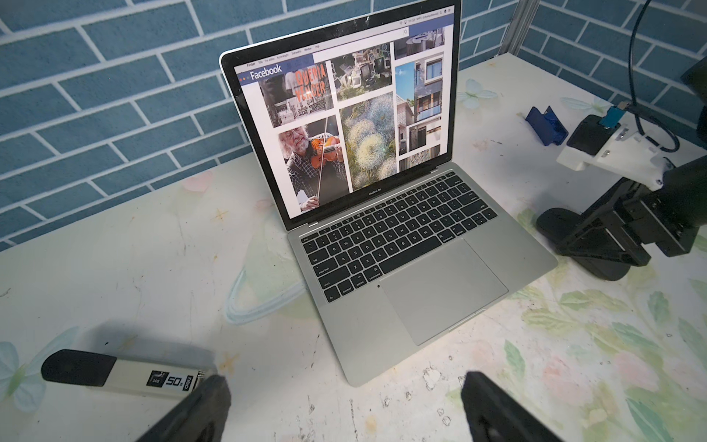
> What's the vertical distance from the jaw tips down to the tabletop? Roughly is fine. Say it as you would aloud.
twenty centimetres
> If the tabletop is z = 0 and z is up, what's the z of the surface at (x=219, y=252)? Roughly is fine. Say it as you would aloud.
zero centimetres
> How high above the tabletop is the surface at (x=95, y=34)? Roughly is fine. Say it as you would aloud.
twenty centimetres
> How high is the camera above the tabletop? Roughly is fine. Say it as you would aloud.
thirty-one centimetres
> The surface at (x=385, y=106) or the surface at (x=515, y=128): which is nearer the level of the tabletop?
the surface at (x=515, y=128)
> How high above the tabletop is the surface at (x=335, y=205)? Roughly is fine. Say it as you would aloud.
two centimetres
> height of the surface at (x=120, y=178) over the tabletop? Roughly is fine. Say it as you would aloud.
three centimetres
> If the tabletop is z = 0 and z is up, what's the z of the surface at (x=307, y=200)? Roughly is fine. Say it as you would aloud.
four centimetres
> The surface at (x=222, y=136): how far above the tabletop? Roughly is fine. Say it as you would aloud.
four centimetres
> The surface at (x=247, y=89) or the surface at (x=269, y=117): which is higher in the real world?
the surface at (x=247, y=89)
